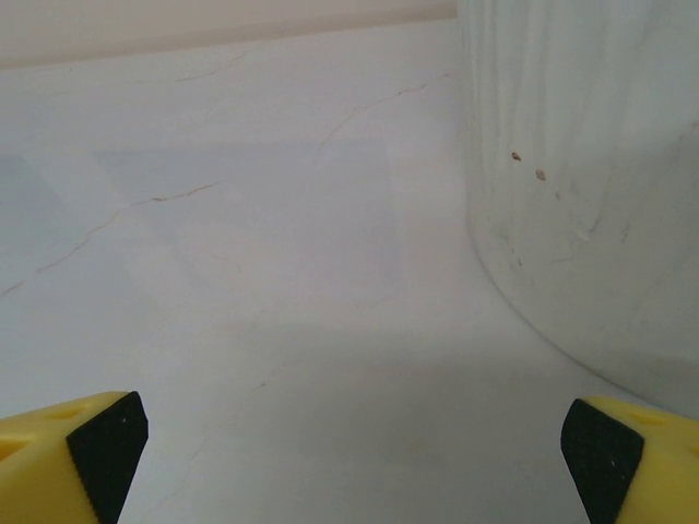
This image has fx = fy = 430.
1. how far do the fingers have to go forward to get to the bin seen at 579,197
0.027 m
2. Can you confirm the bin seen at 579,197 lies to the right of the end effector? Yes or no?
Yes
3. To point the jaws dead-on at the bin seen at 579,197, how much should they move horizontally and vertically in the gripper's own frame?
Right 0.052 m, then up 0.041 m
